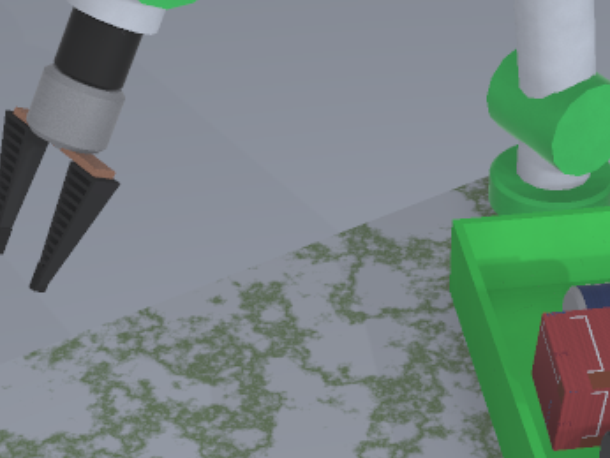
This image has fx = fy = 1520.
**Question:** Which sits further from the lens, the spot at (443, 182) or the spot at (223, 391)?
**Answer:** The spot at (443, 182) sits farther back.

**Question:** distance the spot at (533, 307) and the spot at (355, 272)
**Answer:** Somewhere around 0.5 feet.

**Question:** Find the depth of the spot at (482, 270).
**Answer:** It's roughly 4.3 feet from the lens.

**Question:** Which is closer to the camera if you compare the spot at (490, 388) and the spot at (355, 272)?
**Answer:** The spot at (490, 388), it seems.

**Question:** Find the depth of the spot at (510, 279).
**Answer:** The camera is 4.3 feet from the spot at (510, 279).

**Question:** Work out how far the spot at (533, 307) is from the camera's viewpoint.
**Answer:** Close to 4.2 feet.

